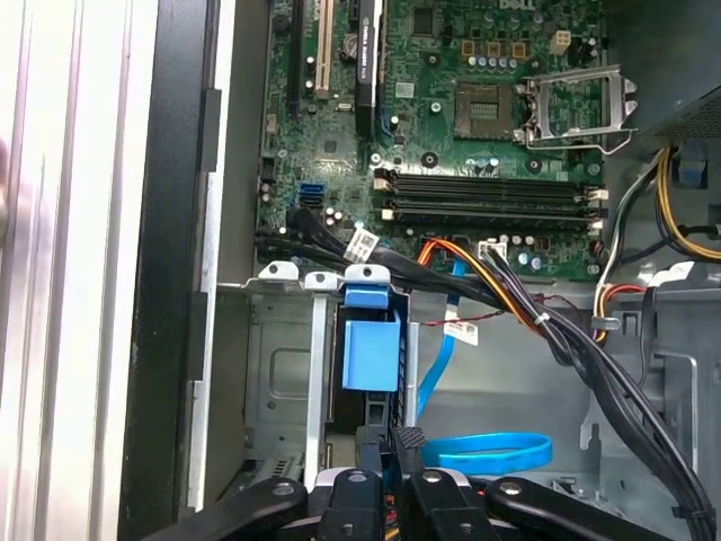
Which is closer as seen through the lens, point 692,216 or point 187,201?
point 187,201

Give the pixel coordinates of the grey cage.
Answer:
(283, 373)

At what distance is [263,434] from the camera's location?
319 millimetres

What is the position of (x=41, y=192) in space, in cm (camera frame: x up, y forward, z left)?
(6.4, 33.8, 24.2)

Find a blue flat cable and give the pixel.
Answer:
[496,454]

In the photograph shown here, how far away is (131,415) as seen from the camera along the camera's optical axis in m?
0.153

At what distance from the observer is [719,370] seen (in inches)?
8.09

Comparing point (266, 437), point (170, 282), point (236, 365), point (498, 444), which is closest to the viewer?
point (170, 282)

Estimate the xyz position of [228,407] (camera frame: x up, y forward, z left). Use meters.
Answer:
(-0.078, 0.263, 0.076)

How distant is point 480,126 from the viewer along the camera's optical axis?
1.047ft

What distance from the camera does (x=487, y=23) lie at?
0.322m

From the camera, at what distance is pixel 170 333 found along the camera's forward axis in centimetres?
15.5

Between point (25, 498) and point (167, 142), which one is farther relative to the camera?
point (25, 498)

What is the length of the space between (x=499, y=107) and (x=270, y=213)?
181 mm

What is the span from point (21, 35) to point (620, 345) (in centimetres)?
49.0

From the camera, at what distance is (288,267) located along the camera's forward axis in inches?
6.77

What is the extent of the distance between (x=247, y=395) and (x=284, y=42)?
25.8 cm

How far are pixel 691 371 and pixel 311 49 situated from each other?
0.308 meters

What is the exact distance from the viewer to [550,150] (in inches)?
12.55
